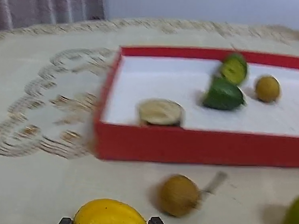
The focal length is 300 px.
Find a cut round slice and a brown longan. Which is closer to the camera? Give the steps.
Cut round slice: at (160, 113), depth ≈ 22.0 cm
Brown longan: at (179, 195), depth ≈ 17.3 cm
Comparison: 17.3 < 22.0
Closer: brown longan
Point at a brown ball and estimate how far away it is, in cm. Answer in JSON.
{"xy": [268, 89], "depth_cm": 28.2}
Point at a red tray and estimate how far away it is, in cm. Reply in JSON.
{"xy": [249, 145], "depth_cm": 20.3}
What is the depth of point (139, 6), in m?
1.238
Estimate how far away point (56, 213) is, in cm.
19.4
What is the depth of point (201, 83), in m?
0.334
